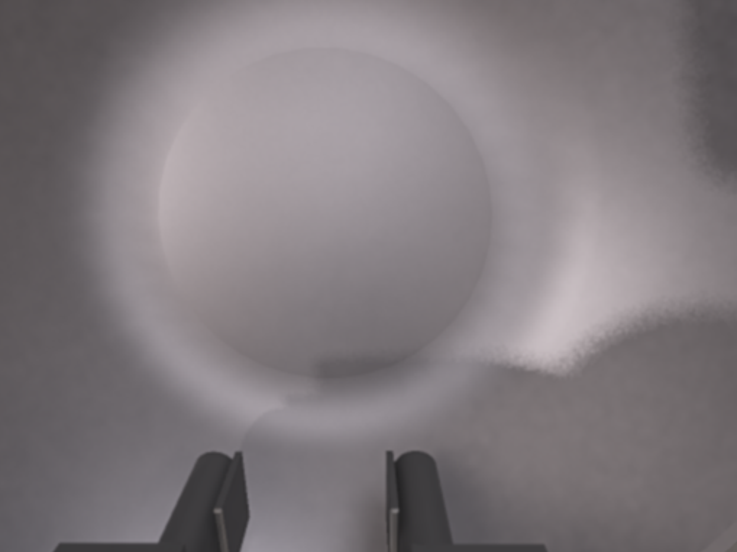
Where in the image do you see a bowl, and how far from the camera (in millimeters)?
(343, 261), 98 millimeters

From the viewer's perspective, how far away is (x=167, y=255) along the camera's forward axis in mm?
97

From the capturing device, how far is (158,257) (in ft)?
0.317

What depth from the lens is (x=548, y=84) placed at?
87 mm

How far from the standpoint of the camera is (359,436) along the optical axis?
0.352 ft

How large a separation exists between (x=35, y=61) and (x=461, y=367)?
3.66 inches

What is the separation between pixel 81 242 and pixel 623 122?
9.6 centimetres

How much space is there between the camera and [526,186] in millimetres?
95

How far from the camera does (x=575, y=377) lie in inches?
3.80

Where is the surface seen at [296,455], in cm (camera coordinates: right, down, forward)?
(-1.6, 3.9, 10.6)

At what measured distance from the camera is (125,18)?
8.0 centimetres

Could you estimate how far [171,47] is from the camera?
0.085 meters

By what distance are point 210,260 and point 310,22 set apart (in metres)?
0.046

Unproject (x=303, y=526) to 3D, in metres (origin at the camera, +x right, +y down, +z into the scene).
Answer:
(-0.013, 0.052, 0.101)
